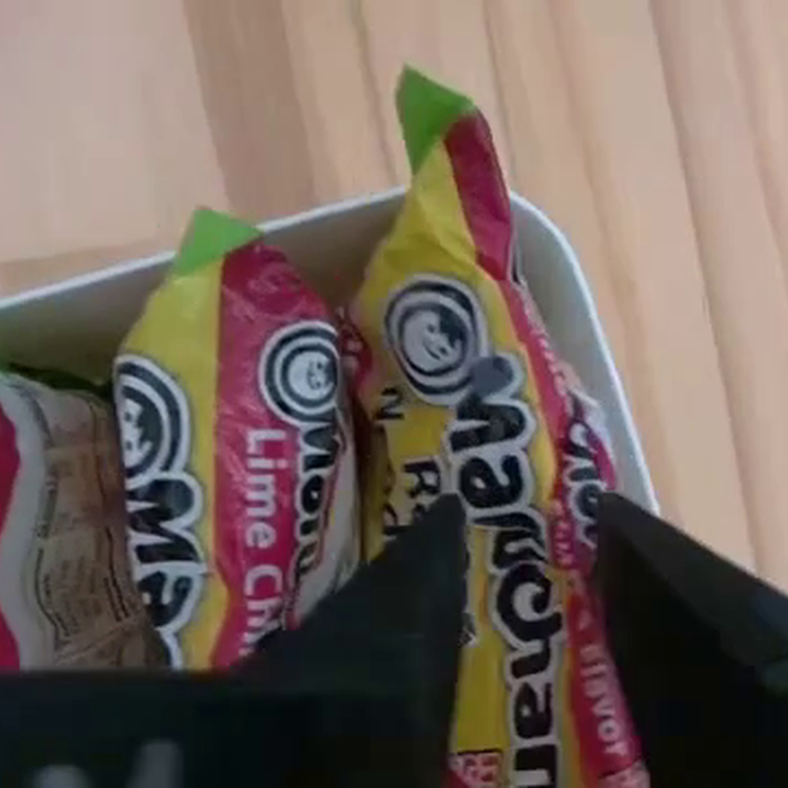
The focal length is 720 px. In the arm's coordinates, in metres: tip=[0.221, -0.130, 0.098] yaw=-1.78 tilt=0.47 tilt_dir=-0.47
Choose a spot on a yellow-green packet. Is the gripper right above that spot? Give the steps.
Yellow-green packet: at (508, 416)
Spot straight below the gripper: (533, 517)
Gap right in the picture: about -0.004 m
Gap up in the picture: about 0.017 m
Picture right, in the arm's axes = (cos(yaw), sin(yaw)) = (cos(-1.78), sin(-1.78)) = (-0.208, -0.978)
Picture up, in the arm's axes = (-sin(yaw), cos(yaw)) = (0.978, -0.208)
Move = gap right * picture right + gap up * picture up = -0.004 * (-0.208, -0.978) + 0.017 * (0.978, -0.208) = (0.017, 0.000) m
New position = tip + move = (0.221, -0.130) + (0.017, 0.000) = (0.238, -0.130) m
Length of the move = sqrt(0.017^2 + 0.000^2) = 0.017 m
Lined up (within 0.02 m)? 0.017 < 0.02, so yes
